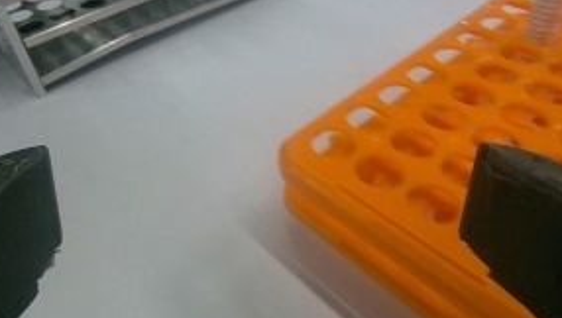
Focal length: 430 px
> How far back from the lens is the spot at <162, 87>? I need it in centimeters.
29.4
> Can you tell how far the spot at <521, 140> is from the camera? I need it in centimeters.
18.0
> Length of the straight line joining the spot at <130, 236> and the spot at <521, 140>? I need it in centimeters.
17.6
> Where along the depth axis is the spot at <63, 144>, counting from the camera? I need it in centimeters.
25.2
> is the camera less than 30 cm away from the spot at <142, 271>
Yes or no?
yes
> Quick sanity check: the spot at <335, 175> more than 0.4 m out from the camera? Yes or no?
no
